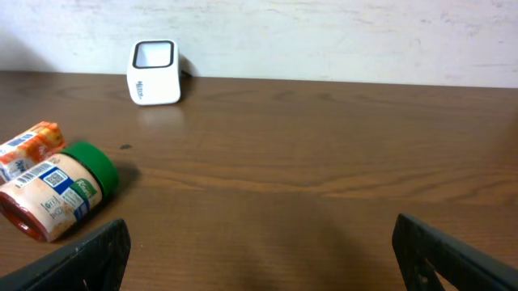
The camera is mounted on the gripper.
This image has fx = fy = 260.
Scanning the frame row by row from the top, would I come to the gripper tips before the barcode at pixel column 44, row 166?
no

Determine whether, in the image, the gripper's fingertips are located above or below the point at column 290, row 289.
above

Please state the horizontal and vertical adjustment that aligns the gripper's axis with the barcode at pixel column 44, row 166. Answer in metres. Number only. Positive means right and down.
-0.196, 0.047

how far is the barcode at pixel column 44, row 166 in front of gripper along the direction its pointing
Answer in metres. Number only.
0.135

